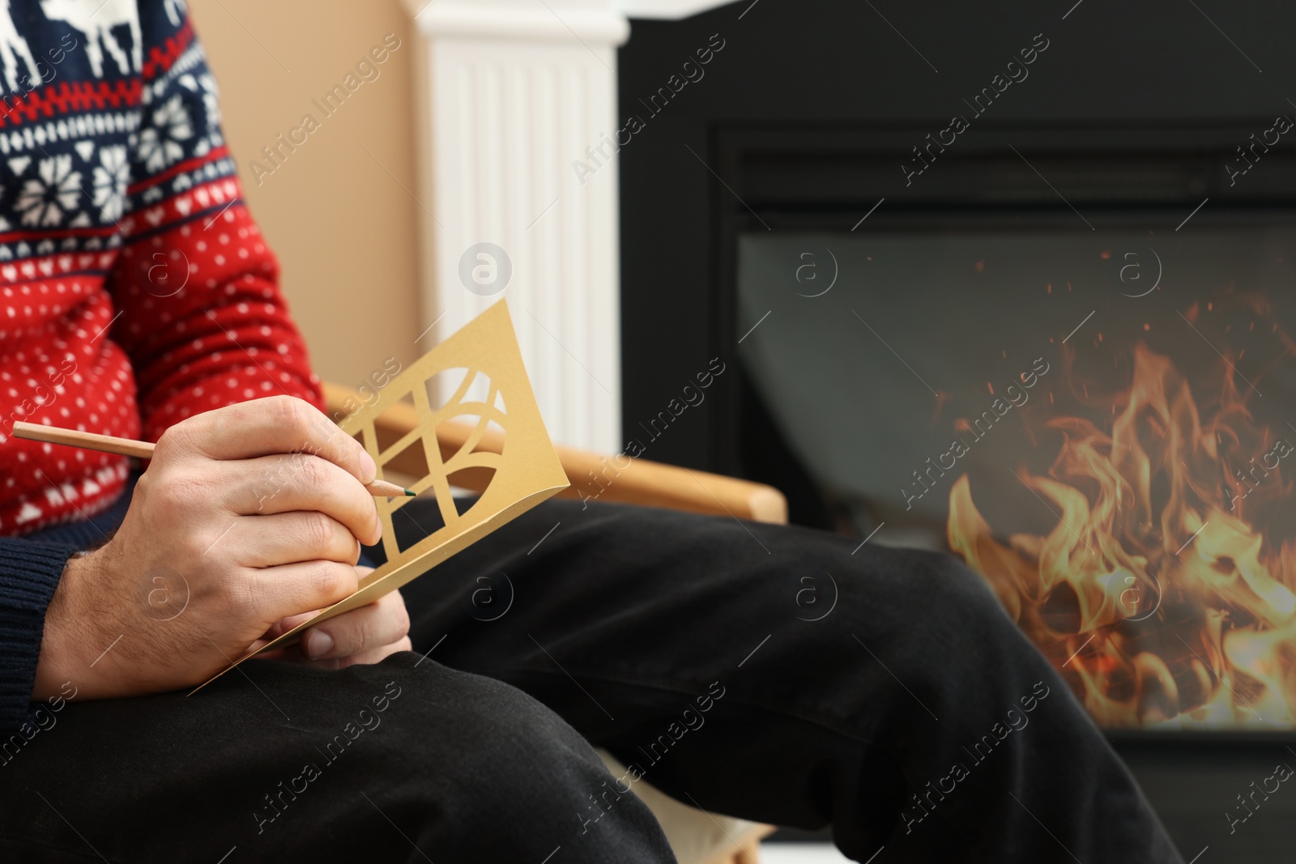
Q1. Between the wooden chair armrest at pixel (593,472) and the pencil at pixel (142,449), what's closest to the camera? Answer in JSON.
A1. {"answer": "pencil"}

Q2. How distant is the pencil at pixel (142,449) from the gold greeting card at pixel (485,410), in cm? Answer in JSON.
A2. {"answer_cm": 12.1}

